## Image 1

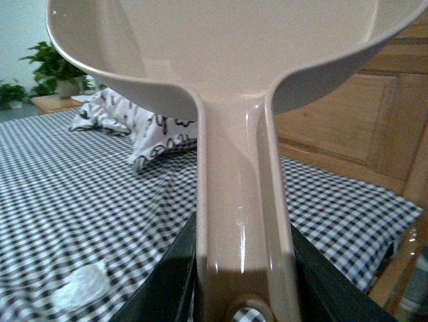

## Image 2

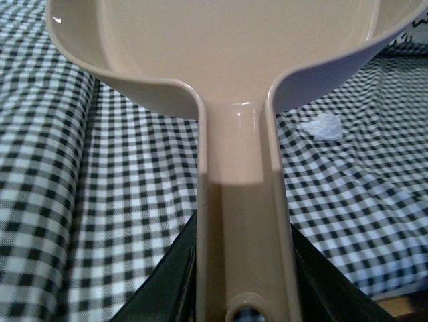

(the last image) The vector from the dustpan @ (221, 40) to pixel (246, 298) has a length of 161 millimeters.
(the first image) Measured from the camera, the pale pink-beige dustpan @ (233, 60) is 181 millimeters away.
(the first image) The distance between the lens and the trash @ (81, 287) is 374 millimeters.
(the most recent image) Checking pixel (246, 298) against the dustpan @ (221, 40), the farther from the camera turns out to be the dustpan @ (221, 40).
